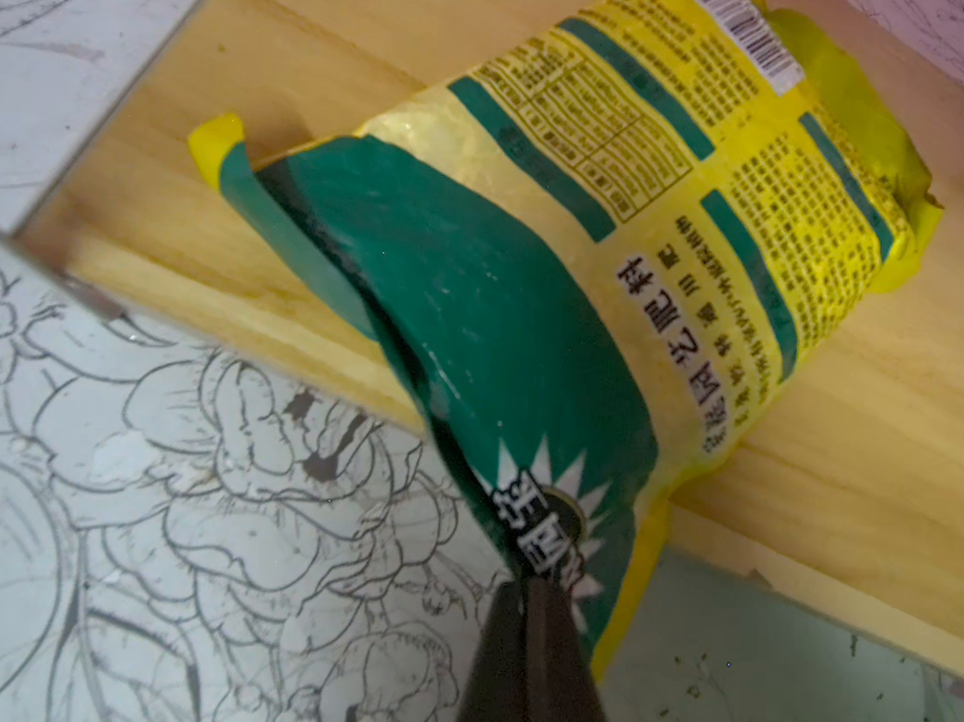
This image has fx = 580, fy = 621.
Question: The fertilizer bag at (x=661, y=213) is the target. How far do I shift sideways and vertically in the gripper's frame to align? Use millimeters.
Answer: Right by 26 mm; up by 46 mm

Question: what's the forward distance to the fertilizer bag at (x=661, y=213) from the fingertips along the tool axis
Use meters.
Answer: 0.054 m

